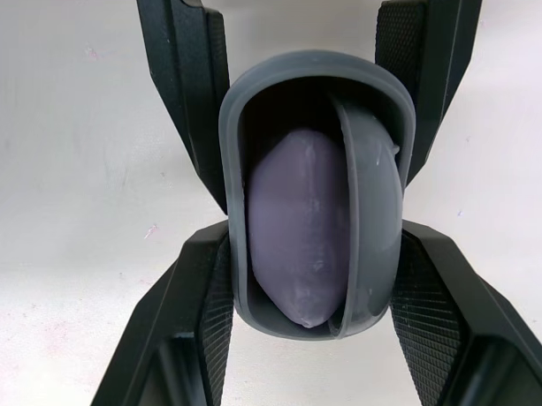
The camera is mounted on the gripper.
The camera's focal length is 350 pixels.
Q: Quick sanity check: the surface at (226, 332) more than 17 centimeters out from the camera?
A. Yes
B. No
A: B.
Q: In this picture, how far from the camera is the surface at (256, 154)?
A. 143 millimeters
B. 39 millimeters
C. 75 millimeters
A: C.
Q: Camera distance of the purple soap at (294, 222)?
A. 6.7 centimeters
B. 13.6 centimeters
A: A.
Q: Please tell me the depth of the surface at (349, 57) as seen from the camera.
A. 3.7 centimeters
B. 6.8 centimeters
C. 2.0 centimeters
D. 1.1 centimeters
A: B.
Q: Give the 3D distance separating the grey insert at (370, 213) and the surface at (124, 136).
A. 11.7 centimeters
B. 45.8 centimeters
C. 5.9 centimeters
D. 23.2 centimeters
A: A.
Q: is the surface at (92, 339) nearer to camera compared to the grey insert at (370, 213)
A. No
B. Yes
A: A.
